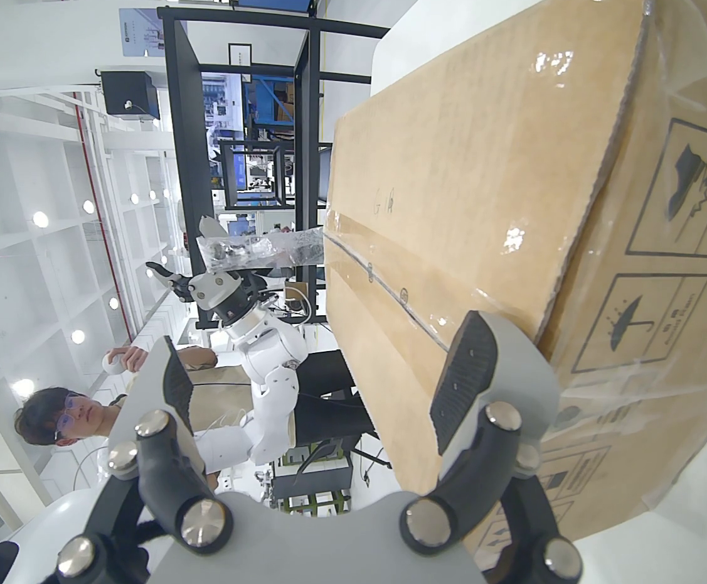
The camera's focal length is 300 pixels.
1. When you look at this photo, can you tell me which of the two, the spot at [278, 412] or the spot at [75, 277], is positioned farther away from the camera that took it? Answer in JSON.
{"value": "spot at [75, 277]"}
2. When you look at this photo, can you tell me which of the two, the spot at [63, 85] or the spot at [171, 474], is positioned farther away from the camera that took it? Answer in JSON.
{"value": "spot at [63, 85]"}
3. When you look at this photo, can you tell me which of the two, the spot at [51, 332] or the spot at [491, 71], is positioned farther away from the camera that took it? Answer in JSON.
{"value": "spot at [51, 332]"}
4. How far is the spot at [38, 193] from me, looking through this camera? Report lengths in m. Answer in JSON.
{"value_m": 3.39}
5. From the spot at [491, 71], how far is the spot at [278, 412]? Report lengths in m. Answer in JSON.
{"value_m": 0.54}
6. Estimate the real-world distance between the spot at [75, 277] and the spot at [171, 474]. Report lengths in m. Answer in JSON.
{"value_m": 5.44}
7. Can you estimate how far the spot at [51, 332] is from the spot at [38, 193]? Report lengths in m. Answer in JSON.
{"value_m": 1.77}
